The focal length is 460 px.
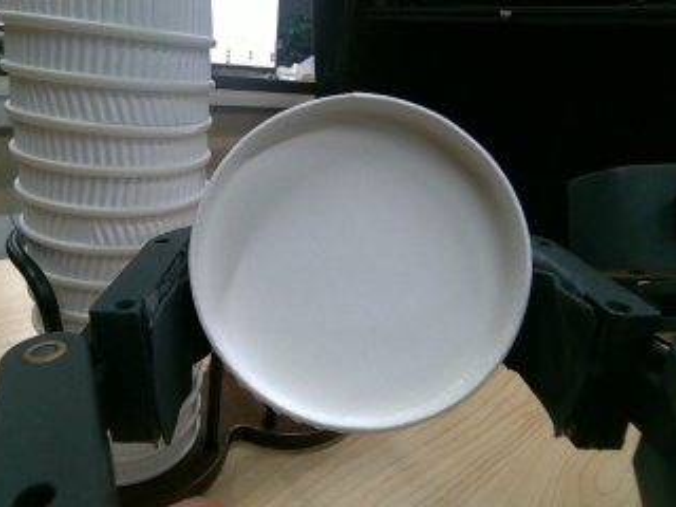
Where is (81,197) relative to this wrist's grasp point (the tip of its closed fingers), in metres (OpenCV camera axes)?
(-0.094, -0.023, 0.048)

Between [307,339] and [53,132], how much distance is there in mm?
131

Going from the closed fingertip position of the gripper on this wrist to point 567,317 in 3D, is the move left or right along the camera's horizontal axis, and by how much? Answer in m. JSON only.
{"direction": "right", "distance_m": 0.036}

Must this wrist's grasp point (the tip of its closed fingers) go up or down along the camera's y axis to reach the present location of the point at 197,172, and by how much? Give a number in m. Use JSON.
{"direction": "up", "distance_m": 0.036}

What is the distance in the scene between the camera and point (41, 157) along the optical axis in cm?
15.6

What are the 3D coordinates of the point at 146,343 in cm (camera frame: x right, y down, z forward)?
(-3.0, 1.4, 7.0)

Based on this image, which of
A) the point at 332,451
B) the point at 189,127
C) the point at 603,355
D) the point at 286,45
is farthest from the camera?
the point at 286,45

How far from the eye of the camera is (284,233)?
0.08 meters

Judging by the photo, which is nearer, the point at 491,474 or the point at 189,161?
the point at 189,161

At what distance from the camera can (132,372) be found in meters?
0.07

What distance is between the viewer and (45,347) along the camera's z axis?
0.07 metres

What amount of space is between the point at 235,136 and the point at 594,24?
122.6 centimetres

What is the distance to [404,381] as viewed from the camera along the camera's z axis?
0.08 meters

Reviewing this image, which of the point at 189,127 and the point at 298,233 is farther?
the point at 189,127

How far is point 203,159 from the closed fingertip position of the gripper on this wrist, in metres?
0.10

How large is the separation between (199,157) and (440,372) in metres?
0.14

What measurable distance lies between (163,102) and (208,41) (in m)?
0.03

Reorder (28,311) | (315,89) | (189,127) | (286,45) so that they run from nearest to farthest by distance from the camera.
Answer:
1. (189,127)
2. (28,311)
3. (315,89)
4. (286,45)

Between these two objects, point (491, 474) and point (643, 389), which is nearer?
point (643, 389)

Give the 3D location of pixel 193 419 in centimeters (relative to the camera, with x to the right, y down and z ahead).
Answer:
(-7.7, 8.9, 23.9)

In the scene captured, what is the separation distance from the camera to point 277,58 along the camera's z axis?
2.20 metres

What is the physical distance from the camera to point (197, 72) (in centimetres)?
17.0

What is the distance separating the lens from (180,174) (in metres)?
0.18

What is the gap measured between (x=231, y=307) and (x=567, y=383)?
57mm

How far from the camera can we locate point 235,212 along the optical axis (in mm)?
83

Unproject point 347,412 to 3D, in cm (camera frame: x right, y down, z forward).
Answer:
(0.1, 2.7, 7.8)

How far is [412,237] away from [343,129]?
0.02m
